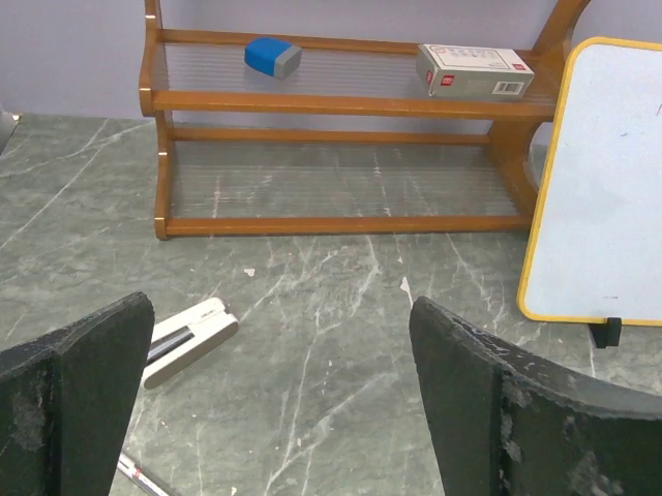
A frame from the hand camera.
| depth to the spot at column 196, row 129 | 611 millimetres. |
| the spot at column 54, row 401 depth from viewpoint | 85 millimetres. |
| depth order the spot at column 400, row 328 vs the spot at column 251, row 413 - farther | The spot at column 400, row 328. |
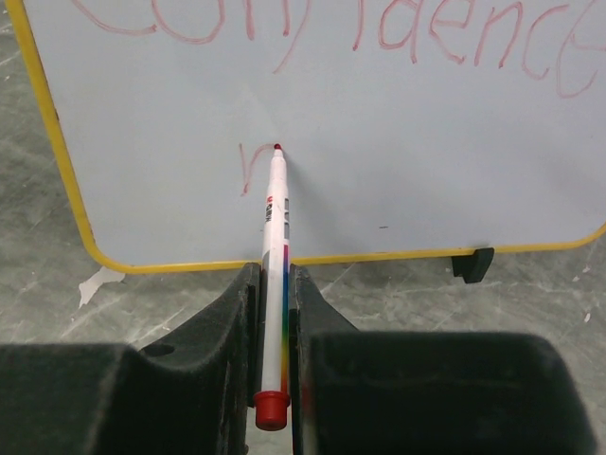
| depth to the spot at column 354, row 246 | 257 millimetres. |
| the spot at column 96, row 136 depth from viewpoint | 184 millimetres. |
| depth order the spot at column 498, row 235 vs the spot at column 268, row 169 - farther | The spot at column 498, row 235. |
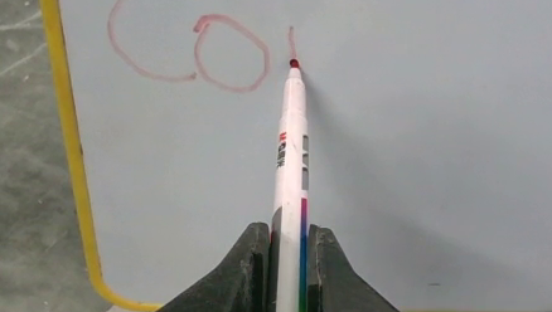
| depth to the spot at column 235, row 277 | 108 millimetres. |
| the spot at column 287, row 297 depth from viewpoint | 121 millimetres. |
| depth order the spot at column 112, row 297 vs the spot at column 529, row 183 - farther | The spot at column 112, row 297. |
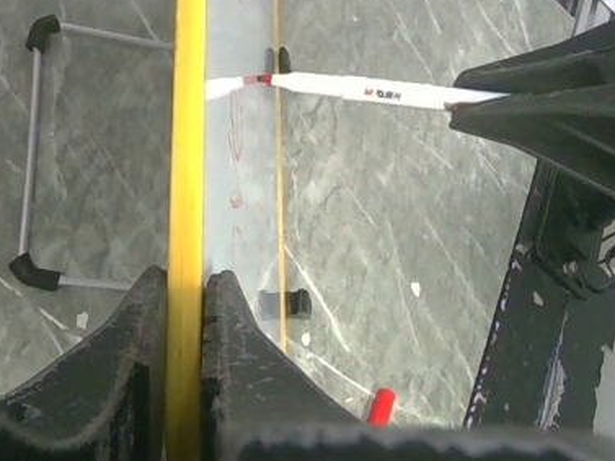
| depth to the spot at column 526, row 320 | 567 millimetres. |
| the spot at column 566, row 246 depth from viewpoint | 619 millimetres. |
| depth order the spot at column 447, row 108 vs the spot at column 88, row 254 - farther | The spot at column 88, row 254. |
